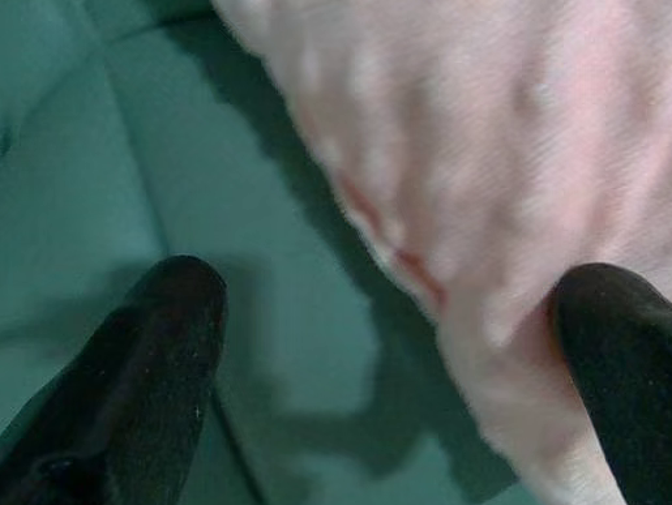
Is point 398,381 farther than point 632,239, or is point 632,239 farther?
point 398,381

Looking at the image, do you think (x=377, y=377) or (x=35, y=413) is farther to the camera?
(x=377, y=377)

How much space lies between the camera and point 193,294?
8.8 centimetres

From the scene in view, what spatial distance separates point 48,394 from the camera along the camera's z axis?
6.5cm

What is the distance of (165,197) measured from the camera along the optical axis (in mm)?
201

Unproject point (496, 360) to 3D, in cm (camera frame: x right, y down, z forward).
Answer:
(3.2, 2.2, 10.4)

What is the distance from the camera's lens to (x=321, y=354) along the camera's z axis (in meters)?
0.185

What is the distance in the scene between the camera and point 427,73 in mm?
96

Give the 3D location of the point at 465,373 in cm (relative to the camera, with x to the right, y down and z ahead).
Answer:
(2.9, 2.7, 11.5)

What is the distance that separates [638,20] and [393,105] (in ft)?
0.145

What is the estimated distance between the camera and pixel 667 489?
0.220 ft

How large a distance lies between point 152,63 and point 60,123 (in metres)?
0.048

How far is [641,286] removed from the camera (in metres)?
0.083

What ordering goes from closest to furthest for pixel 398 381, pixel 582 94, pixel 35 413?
pixel 35 413 < pixel 582 94 < pixel 398 381

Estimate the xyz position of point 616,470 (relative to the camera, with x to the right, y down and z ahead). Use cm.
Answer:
(4.2, 3.3, 7.7)

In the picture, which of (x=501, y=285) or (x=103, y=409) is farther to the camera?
(x=501, y=285)

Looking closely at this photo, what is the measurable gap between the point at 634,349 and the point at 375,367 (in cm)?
11.5

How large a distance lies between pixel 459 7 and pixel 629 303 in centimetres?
5.6

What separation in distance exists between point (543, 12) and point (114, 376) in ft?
0.272

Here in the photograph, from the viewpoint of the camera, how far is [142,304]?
0.267 feet

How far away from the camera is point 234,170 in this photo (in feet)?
0.634

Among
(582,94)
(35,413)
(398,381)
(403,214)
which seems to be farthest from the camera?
(398,381)

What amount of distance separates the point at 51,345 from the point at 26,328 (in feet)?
0.045
